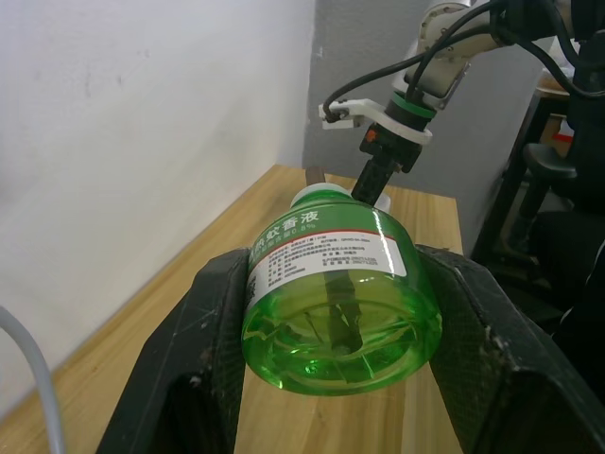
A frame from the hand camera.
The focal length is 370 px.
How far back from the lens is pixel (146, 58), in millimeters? about 300 mm
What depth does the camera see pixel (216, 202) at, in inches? about 18 in
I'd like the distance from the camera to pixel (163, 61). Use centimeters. about 32 cm
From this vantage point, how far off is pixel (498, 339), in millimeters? about 59 mm
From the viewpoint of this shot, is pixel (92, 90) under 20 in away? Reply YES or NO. YES
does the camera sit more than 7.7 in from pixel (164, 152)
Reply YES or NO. YES
